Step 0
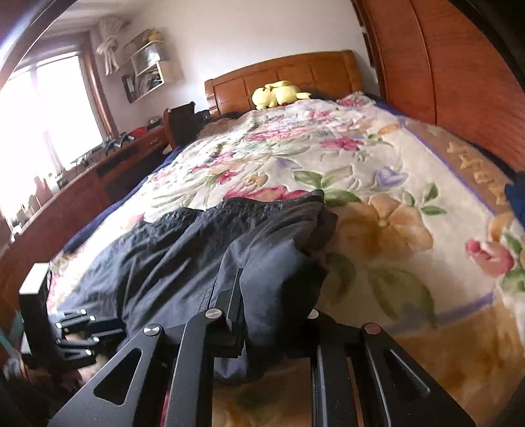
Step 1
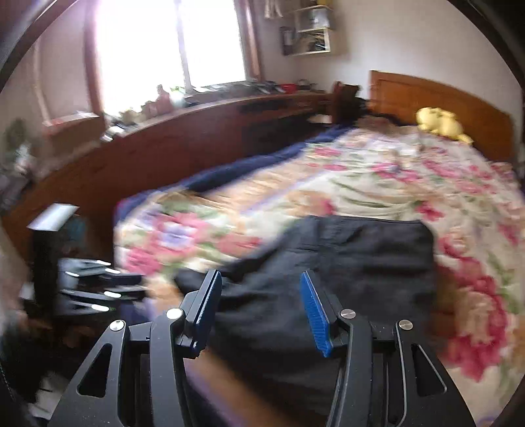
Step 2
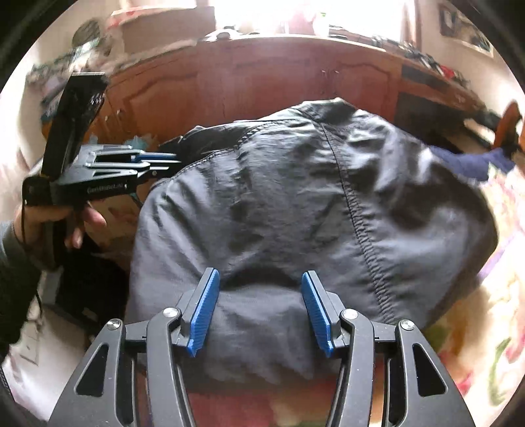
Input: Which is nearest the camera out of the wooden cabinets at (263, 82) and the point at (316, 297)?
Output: the point at (316, 297)
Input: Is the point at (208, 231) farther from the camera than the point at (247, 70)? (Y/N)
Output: N
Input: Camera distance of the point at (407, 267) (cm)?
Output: ~10.2 cm
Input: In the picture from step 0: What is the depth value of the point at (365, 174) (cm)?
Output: ~42.7 cm
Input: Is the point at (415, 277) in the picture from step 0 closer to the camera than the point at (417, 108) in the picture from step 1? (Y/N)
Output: Y
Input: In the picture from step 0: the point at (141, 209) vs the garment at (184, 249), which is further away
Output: the point at (141, 209)
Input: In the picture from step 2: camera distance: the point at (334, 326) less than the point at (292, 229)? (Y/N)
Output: Y
